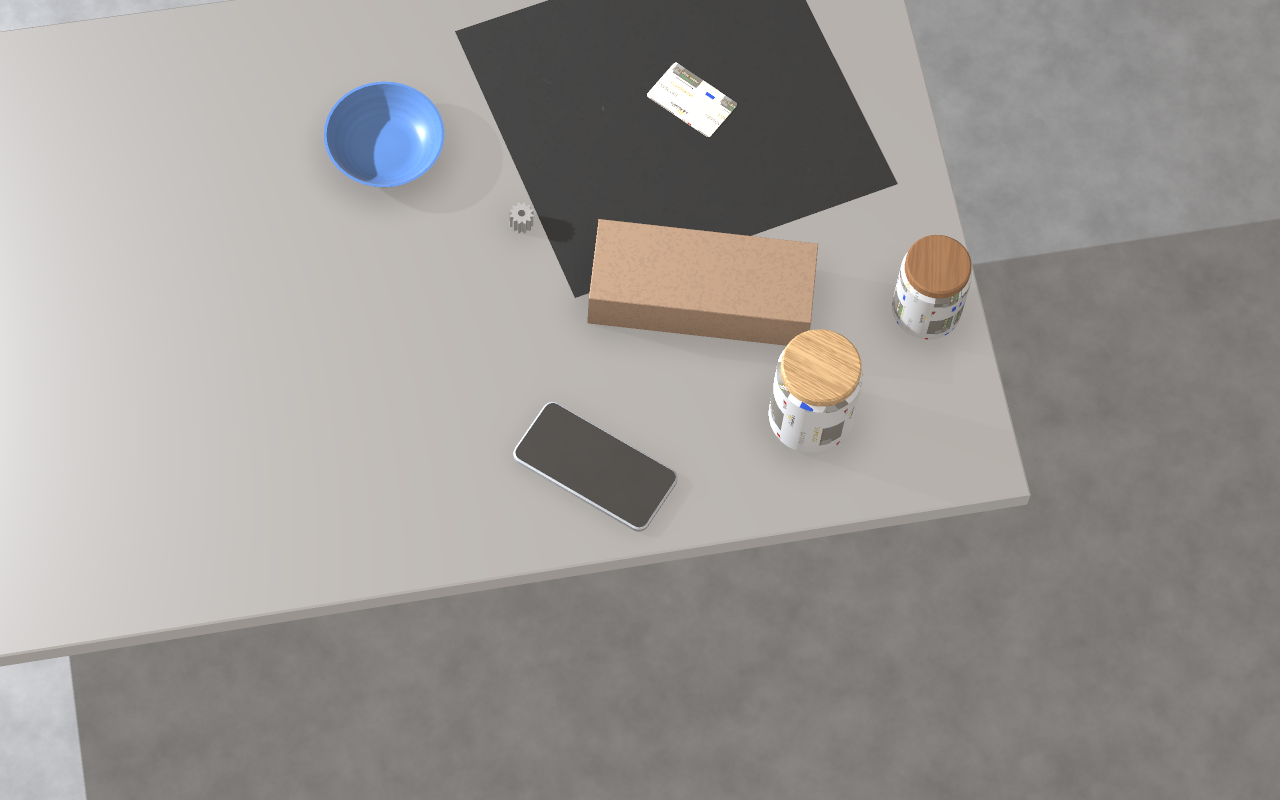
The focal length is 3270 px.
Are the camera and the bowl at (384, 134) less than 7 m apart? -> Yes
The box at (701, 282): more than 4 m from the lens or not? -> No
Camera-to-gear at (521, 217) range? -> Approximately 3.48 m
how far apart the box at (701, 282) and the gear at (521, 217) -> Approximately 0.21 m
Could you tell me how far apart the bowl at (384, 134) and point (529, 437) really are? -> Approximately 0.39 m
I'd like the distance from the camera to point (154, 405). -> Approximately 3.39 m
